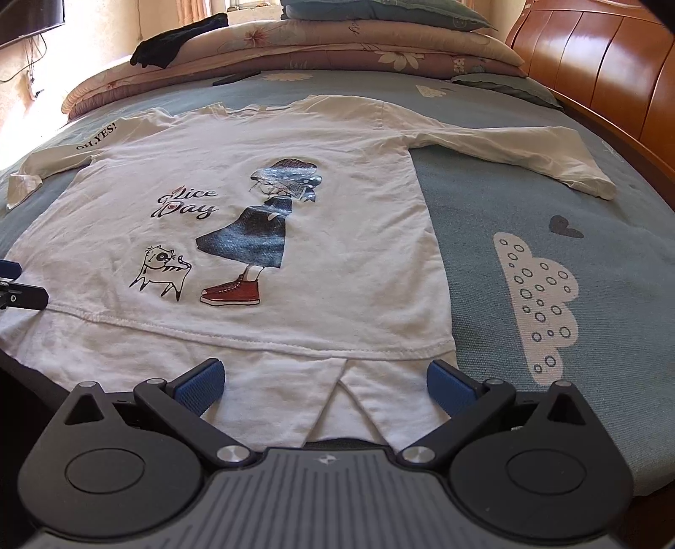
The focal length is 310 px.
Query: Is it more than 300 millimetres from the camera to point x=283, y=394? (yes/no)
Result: No
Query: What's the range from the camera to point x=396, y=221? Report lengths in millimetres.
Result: 232 millimetres
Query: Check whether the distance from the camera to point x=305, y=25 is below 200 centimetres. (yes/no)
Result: Yes
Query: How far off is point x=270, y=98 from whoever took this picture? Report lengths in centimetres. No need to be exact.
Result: 54 centimetres
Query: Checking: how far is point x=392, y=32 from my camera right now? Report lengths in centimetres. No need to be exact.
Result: 74 centimetres
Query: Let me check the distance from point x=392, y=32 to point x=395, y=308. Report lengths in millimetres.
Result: 1020 millimetres
